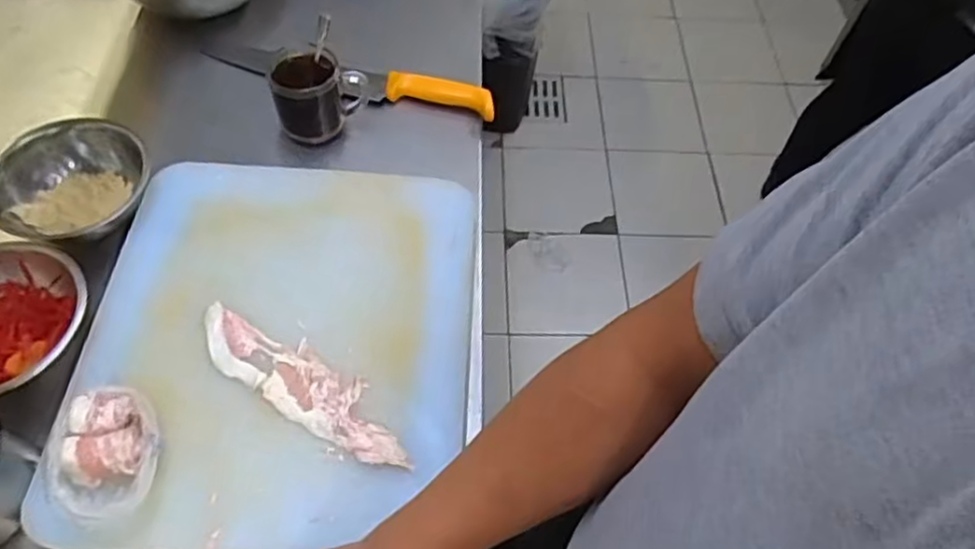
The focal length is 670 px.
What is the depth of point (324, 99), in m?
0.74
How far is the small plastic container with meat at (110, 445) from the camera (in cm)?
53.7
